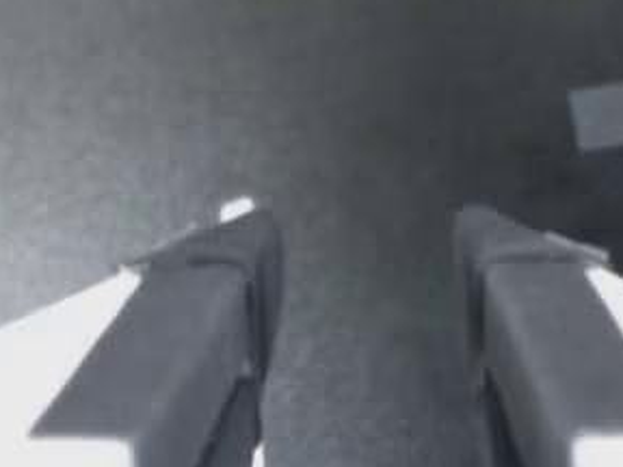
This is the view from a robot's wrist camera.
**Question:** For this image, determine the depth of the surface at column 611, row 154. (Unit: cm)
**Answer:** About 38.0 centimetres

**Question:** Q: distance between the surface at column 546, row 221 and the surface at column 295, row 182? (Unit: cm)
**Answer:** About 7.3 centimetres

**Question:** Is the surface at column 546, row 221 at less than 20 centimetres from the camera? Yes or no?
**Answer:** No

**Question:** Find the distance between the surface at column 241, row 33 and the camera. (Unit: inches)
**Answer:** About 16.5 inches

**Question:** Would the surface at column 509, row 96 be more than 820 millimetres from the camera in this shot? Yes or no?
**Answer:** No

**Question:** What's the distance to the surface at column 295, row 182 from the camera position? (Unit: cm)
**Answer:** About 39.6 centimetres

